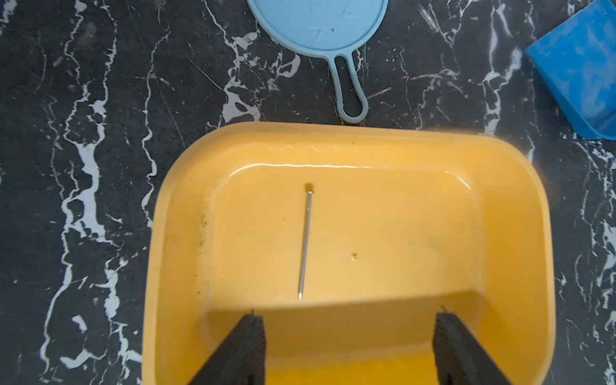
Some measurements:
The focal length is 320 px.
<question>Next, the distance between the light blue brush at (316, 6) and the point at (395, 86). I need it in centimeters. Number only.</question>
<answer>8.7</answer>
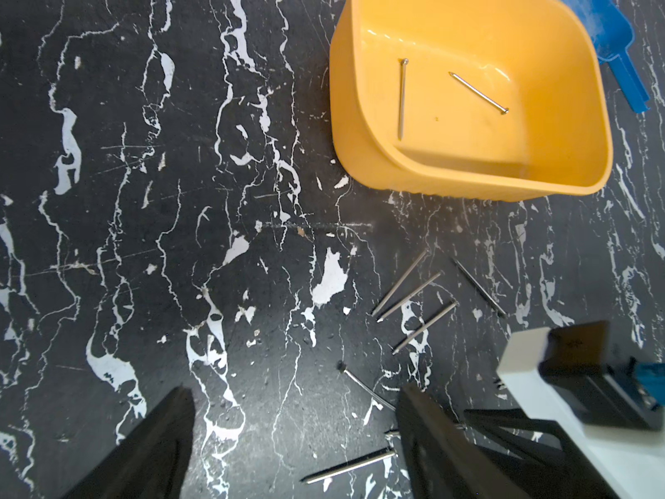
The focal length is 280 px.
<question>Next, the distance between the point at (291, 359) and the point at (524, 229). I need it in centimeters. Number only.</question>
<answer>26.3</answer>
